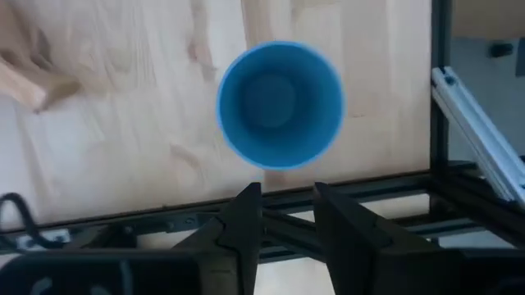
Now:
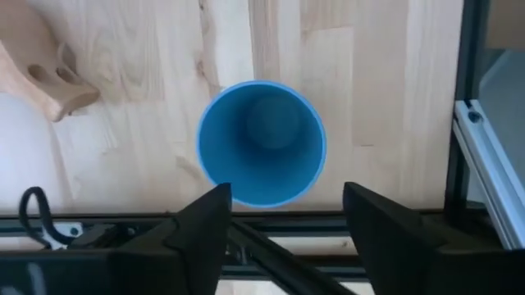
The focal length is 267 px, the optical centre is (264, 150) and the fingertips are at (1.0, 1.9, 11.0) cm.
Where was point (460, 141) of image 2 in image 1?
[440, 103]
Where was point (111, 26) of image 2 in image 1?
[91, 11]
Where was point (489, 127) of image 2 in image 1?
[464, 88]
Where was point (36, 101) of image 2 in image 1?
[14, 88]
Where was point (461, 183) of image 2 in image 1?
[442, 145]
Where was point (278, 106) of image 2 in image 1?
[275, 83]
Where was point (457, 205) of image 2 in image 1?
[440, 164]
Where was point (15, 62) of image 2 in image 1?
out of view
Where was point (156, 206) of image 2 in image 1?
[151, 202]
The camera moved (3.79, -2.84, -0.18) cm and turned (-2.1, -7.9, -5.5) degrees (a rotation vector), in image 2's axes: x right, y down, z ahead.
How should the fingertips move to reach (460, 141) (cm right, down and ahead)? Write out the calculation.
Match in image 1: (440, 103)
Lens distortion: small
With the camera's turn undone = (440, 103) rotated by (2.1, 7.9, 5.5) degrees = (505, 108)
Disparity in x = 505 - 460 = 45 px
Pixels from centre = 505 - 264 = 241 px
Depth = (focal length × move right - pixels from centre × move ahead) / disparity = (267 × 3.79 - 241 × (-0.18)) / 45 = (1011.93 - (-43.38)) / 45 = 1055.31 / 45 = 23.5 cm
Right of the camera ≈ 17.5 cm
Down from the camera ≈ -0.8 cm
Offset = (right, down, depth) - fingertips = (17.5, -0.8, 23.5) - (1.0, 1.9, 11.0) = (16.5, -2.7, 12.5) cm
If I closed now, would that point be between the fingertips? no
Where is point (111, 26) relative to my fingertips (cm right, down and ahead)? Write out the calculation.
Match in image 1: (91, 11)
Lens distortion: small
With the camera's turn undone = (91, 11) rotated by (2.1, 7.9, 5.5) degrees = (150, -5)
Disparity in x = 150 - 111 = 39 px
Pixels from centre = 150 - 264 = -114 px
Depth = (focal length × move right - pixels from centre × move ahead) / disparity = (267 × 3.79 - (-114) × (-0.18)) / 39 = (1011.93 - 20.52) / 39 = 991.41 / 39 = 25.4 cm
Right of the camera ≈ -14.7 cm
Down from the camera ≈ -11.9 cm
Offset = (right, down, depth) - fingertips = (-14.7, -11.9, 25.4) - (1.0, 1.9, 11.0) = (-15.7, -13.8, 14.4) cm
If I closed now, would that point be between the fingertips? no
